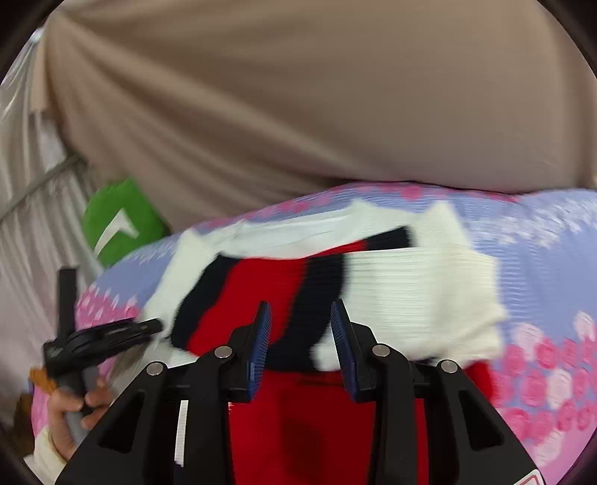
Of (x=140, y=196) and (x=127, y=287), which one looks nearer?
(x=127, y=287)

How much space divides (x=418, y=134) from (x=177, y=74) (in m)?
0.378

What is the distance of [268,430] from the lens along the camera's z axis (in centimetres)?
15.2

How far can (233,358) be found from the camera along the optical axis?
74mm

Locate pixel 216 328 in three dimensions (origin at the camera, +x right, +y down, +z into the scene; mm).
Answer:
(-96, 90, 244)

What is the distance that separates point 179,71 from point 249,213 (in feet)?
1.112

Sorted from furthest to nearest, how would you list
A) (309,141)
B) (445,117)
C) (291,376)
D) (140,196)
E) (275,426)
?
(140,196) → (309,141) → (445,117) → (291,376) → (275,426)

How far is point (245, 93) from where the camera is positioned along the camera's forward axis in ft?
0.865

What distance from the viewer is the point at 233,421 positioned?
6.43 inches

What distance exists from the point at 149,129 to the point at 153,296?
0.351m

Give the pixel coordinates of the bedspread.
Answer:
(540, 243)

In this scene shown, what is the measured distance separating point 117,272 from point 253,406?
579 millimetres

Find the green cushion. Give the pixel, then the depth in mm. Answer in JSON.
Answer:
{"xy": [119, 220], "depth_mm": 542}

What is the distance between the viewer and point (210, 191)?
0.487 m

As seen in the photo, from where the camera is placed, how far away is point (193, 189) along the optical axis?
49.5cm

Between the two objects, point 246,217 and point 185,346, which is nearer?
point 185,346

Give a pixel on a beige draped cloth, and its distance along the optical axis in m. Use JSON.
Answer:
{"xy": [298, 93], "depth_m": 0.248}

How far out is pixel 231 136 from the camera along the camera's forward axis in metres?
0.338

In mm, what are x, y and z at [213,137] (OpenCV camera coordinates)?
(-151, -201, 356)

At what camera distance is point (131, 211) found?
0.547 meters
